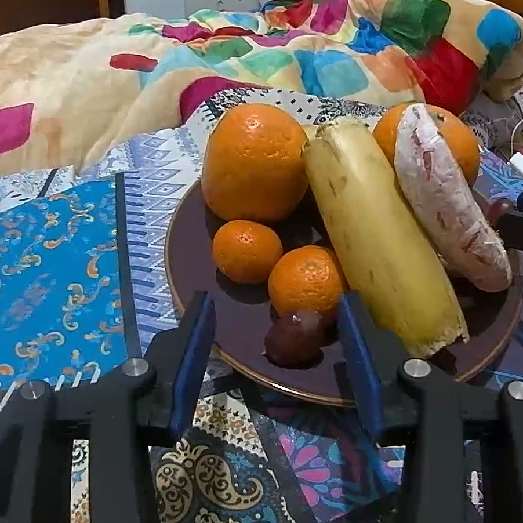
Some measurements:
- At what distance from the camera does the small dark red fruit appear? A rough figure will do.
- 5 inches
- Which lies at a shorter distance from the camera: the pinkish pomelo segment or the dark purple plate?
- the pinkish pomelo segment
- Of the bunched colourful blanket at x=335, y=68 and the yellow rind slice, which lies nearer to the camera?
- the yellow rind slice
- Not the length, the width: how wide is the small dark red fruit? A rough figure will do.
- 1 inch
